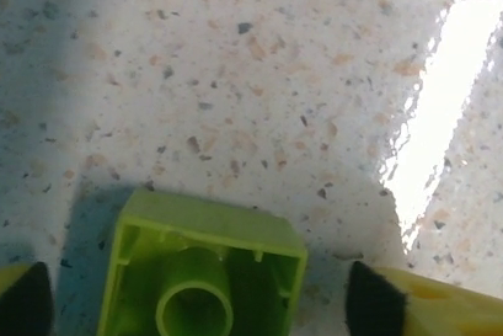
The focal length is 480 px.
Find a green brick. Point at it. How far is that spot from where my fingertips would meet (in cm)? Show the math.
Where the fingertips would meet: at (199, 291), depth ~ 9.3 cm
Green brick: at (205, 281), depth ~ 8.2 cm
Forward = object depth - fingertip depth = 8.2 - 9.3 = -1.1 cm
Right of the fingertips ~ 0.1 cm
Down from the fingertips ~ -0.6 cm
Distance = sqrt(forward**2 + right**2 + down**2) = sqrt((-1.1)**2 + 0.1**2 + (-0.6)**2) = 1.3 cm
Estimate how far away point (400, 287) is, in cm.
7.8
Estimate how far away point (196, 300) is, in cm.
9.0
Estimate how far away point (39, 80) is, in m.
0.099
